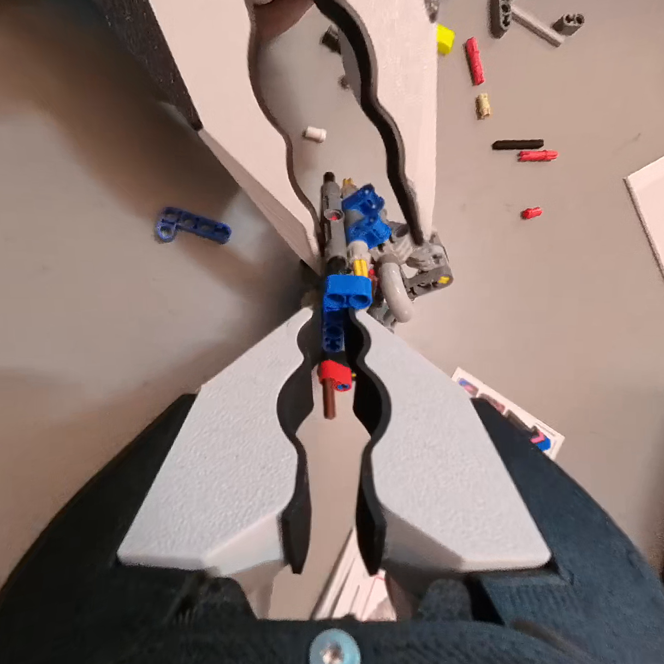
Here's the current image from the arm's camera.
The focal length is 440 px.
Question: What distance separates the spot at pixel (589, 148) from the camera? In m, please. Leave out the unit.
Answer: 0.271

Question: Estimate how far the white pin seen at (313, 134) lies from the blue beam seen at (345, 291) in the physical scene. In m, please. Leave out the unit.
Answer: 0.123

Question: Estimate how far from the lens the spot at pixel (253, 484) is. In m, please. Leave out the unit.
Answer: 0.074

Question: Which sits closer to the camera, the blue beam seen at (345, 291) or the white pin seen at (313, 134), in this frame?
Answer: blue beam

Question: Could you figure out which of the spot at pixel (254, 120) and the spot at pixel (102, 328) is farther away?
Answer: spot at pixel (102, 328)

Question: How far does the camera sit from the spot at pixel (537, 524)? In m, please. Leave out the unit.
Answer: 0.067

